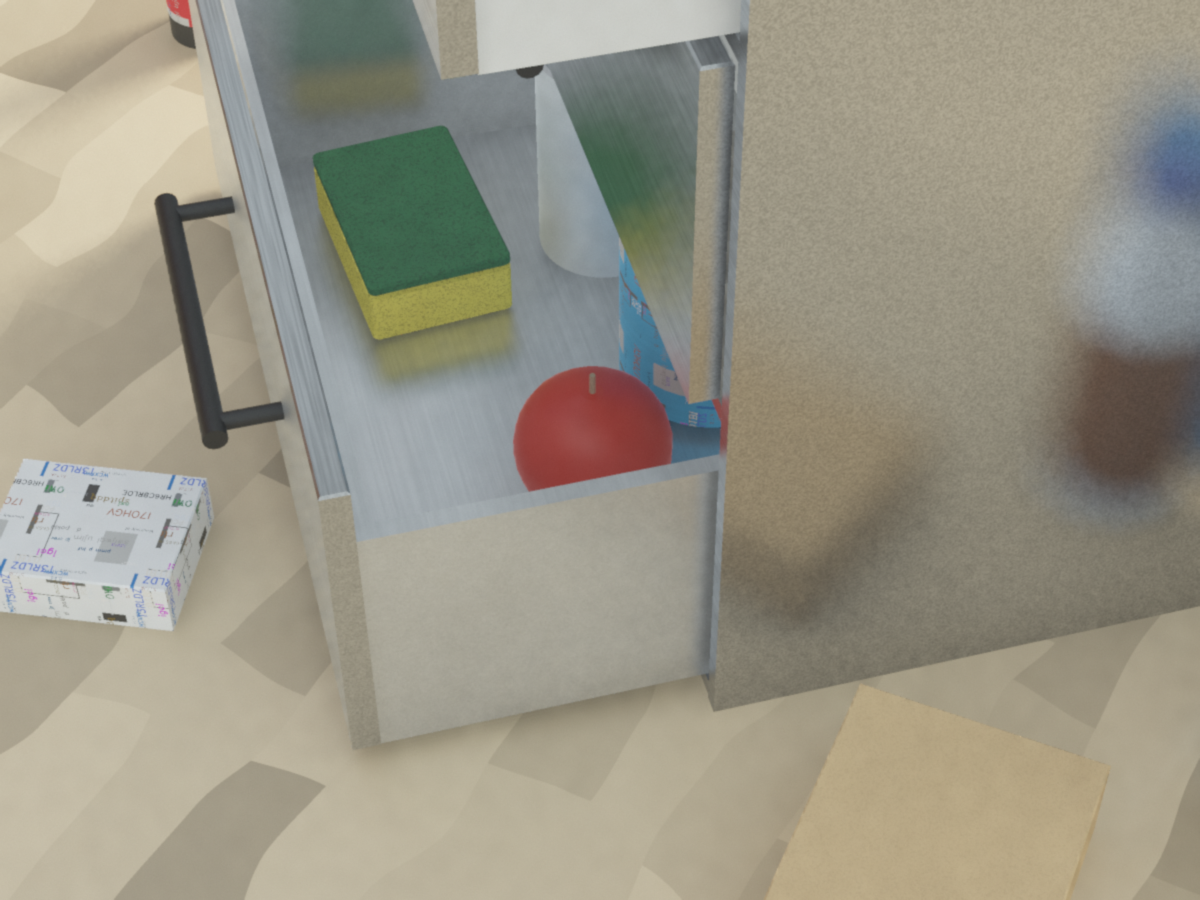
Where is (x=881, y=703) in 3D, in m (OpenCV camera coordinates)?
(0.112, 0.101, 0.906)

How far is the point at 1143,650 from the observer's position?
980 mm

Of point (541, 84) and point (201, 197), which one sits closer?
point (541, 84)

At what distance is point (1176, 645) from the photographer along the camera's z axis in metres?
0.982

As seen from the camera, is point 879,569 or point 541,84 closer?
point 879,569

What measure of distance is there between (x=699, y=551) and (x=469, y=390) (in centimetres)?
21.1

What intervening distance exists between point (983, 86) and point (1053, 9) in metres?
0.034

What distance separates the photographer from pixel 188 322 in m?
0.993

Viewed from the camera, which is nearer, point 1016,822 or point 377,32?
point 1016,822

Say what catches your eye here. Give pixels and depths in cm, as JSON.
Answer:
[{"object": "box", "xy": [101, 543], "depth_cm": 98.9}]

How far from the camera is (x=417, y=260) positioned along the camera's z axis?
108.8 centimetres

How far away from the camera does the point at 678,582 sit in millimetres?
915

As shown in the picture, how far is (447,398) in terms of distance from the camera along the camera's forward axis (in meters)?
1.073

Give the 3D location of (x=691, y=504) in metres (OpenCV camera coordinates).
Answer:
(0.035, 0.021, 0.883)

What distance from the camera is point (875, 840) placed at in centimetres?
86.1

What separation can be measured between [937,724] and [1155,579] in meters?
0.139

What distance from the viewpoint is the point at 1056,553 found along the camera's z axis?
3.093 ft

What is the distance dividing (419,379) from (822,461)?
0.280 m
